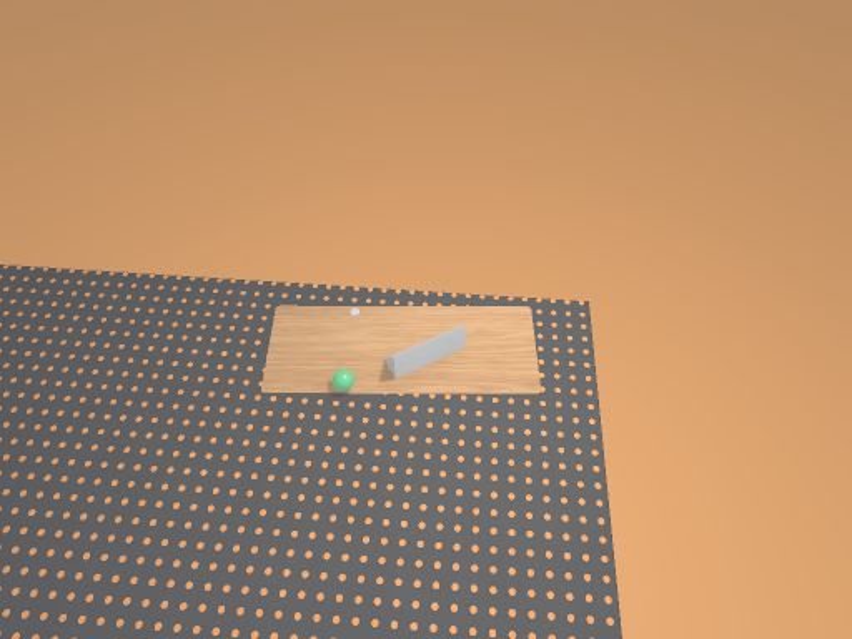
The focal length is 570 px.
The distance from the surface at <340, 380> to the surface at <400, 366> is 5 inches.
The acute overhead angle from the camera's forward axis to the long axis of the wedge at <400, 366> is 63 degrees.
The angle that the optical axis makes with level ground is 57 degrees.
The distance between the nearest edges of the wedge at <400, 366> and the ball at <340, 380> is 3 inches.
